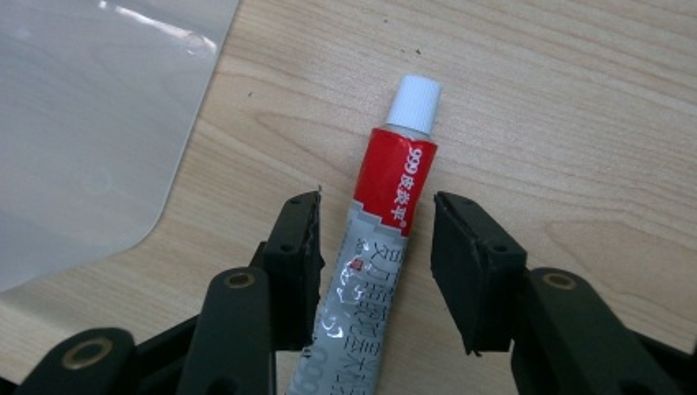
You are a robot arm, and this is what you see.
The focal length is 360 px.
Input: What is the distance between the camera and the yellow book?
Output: Not in frame.
